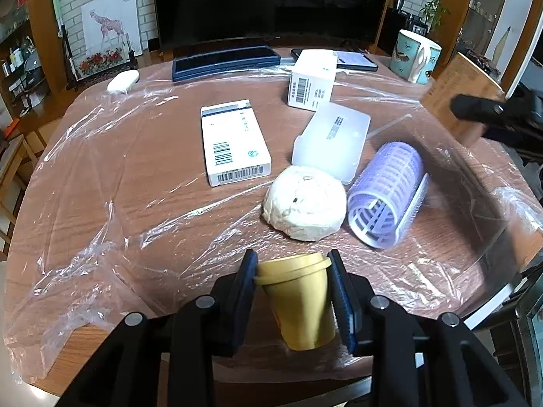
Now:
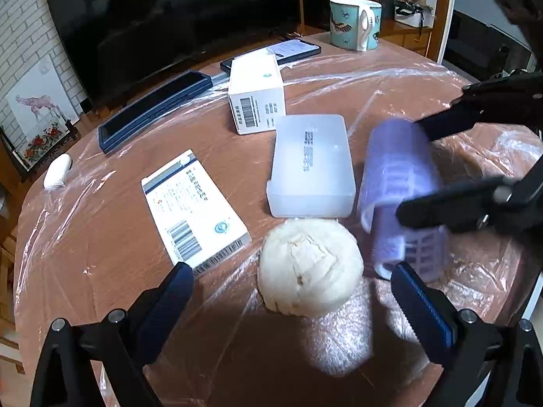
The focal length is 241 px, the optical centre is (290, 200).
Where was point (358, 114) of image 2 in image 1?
[384, 124]
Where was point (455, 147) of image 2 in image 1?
[457, 177]
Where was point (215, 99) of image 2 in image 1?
[278, 74]
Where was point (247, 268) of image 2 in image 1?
[259, 189]
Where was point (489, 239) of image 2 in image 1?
[458, 251]
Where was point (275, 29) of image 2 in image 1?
[349, 40]
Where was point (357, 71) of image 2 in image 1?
[400, 95]
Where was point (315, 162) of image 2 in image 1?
[337, 137]
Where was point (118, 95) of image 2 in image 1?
[186, 45]
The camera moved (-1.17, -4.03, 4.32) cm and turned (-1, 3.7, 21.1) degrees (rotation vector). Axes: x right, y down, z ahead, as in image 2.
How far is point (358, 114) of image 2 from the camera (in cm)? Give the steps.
Same point in image 1: (384, 124)
Lens distortion: too large to triangulate
Depth by eye ≈ 21.7 cm
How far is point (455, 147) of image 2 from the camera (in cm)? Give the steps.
Same point in image 1: (457, 177)
Lens distortion: too large to triangulate
Depth by eye ≈ 18.7 cm
